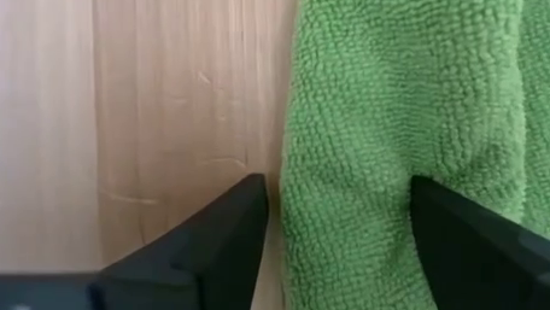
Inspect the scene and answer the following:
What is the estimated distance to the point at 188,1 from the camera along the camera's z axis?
0.287 ft

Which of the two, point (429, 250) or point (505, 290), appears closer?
point (505, 290)

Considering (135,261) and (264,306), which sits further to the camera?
(264,306)

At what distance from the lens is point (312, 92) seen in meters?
0.094

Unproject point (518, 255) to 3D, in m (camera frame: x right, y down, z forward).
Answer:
(0.040, 0.016, 0.061)

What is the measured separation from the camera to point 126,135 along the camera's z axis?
0.288 feet

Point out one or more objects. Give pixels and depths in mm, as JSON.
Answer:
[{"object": "roll", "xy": [367, 156], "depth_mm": 97}]

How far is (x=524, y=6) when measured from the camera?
0.347ft

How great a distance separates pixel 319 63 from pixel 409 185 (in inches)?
1.57

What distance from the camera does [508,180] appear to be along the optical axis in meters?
0.098

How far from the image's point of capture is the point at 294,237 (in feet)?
0.321

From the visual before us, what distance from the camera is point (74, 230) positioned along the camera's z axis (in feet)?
0.288

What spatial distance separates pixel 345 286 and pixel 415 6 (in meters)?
0.072

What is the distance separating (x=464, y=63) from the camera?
0.091 meters

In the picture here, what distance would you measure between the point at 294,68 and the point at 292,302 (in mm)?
59

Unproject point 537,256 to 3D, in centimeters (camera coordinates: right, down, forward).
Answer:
(4.2, 1.6, 6.1)
